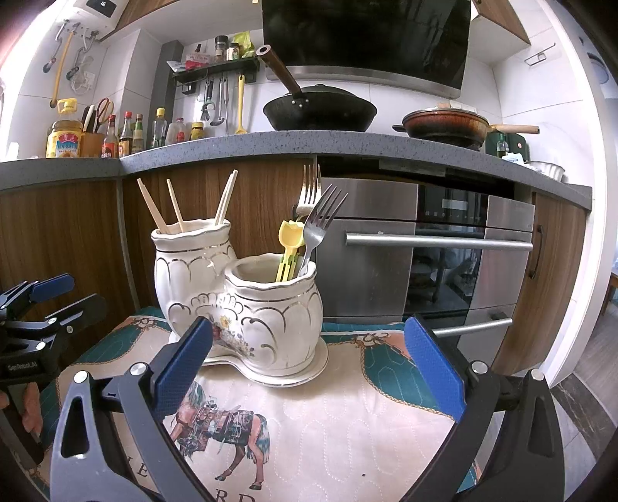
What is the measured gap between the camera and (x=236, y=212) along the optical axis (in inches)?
17.60

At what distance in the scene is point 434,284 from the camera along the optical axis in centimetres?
47.1

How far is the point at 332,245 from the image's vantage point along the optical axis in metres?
0.458

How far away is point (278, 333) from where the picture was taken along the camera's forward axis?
17.7 cm

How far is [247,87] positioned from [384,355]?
1.111 meters

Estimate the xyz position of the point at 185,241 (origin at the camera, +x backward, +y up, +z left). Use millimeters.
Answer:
(-182, 10, 101)

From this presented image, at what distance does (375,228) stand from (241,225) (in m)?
0.259

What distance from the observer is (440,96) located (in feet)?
2.695

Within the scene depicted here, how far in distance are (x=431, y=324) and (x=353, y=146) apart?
0.437 meters

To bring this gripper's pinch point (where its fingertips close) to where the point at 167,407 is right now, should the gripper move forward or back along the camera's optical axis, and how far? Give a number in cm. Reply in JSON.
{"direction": "back", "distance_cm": 7.0}

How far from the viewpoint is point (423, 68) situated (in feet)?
2.314

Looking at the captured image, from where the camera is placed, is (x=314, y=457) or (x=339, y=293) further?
(x=339, y=293)

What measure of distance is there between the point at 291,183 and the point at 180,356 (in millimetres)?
392

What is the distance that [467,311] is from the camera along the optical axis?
48.7 cm

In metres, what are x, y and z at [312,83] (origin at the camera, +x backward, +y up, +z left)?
(-0.848, 0.740, -0.028)

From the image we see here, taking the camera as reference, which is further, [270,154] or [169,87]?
[169,87]

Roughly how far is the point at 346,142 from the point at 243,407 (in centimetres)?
40.8

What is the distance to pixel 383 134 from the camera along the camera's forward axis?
0.369m

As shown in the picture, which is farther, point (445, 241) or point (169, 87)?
point (169, 87)

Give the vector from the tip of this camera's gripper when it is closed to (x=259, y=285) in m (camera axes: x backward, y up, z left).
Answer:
(-0.044, 0.013, 0.036)

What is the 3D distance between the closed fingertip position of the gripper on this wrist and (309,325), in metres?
0.068

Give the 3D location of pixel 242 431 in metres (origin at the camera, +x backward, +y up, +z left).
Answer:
(-0.154, -0.150, 0.054)

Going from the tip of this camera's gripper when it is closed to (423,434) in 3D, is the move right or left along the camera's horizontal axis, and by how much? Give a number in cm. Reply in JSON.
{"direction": "right", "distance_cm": 9.7}

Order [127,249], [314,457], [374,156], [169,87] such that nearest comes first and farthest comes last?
[314,457]
[374,156]
[127,249]
[169,87]

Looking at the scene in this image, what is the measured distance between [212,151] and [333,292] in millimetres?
367

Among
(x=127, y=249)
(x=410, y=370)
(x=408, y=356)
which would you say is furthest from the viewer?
(x=127, y=249)

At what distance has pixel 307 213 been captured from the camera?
24.9 cm
